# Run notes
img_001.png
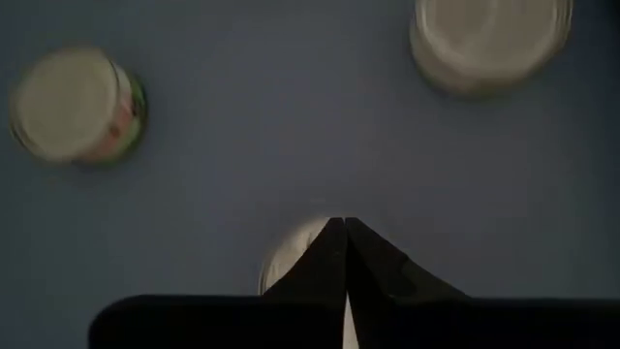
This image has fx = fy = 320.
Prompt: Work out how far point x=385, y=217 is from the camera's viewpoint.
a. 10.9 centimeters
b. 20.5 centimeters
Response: b

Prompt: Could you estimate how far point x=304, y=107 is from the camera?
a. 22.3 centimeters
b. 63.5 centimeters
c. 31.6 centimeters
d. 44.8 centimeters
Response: a

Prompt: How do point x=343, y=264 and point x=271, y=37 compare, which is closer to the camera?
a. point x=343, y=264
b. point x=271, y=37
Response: a

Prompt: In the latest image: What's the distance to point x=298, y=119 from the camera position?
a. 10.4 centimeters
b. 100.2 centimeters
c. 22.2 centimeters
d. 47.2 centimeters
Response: c

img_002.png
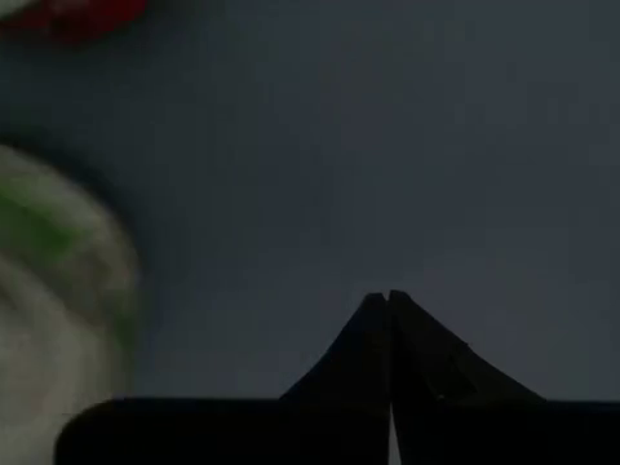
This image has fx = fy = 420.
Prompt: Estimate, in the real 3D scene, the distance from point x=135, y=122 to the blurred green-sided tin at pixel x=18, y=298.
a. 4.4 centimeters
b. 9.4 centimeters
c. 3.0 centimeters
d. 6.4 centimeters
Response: d

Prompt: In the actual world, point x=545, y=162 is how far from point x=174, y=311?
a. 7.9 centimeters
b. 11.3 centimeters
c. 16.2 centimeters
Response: b

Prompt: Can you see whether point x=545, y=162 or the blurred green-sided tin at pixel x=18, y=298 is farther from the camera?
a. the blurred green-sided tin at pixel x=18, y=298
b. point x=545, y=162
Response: a

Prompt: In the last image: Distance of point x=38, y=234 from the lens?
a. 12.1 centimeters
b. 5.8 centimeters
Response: a

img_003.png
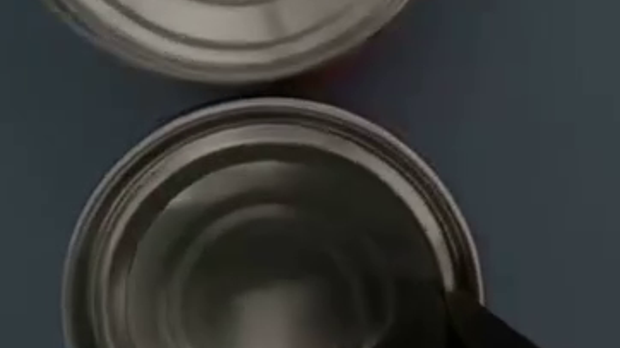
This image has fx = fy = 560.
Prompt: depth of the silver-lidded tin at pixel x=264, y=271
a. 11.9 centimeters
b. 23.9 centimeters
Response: a

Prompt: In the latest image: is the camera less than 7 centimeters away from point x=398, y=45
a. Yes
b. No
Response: b

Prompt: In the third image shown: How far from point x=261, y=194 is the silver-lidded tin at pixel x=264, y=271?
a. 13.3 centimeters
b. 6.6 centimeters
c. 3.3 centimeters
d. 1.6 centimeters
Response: d

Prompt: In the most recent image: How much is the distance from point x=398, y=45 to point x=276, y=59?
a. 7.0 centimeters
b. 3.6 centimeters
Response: b

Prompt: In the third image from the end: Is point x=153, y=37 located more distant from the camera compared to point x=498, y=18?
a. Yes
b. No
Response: a

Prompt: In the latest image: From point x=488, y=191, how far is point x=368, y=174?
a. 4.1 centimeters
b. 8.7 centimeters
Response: a

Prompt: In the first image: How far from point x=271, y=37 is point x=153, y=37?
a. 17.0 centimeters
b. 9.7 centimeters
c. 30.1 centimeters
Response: b

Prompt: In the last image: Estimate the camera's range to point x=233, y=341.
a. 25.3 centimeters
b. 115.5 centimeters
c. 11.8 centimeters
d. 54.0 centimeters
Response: c

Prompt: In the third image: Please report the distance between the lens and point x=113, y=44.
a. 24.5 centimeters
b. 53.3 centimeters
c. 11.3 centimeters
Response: c

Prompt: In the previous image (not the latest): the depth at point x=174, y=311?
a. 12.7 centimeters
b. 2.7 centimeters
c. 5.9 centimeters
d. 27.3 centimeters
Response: a

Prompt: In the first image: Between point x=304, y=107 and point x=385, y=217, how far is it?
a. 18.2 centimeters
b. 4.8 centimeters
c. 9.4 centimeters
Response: c

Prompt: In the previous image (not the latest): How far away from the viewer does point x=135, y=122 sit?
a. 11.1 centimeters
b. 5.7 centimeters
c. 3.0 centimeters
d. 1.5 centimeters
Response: a

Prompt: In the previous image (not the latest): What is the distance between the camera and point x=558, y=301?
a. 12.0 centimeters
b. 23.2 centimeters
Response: a

